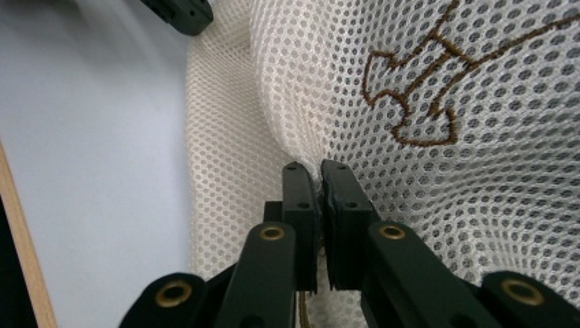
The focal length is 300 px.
Between the emblem at (426, 75) and point (19, 78), the one that comes first in depth is the emblem at (426, 75).
The estimated depth of point (173, 290) from the camera is 2 inches.
From the viewpoint of this photo, point (197, 18) is 7 inches away.
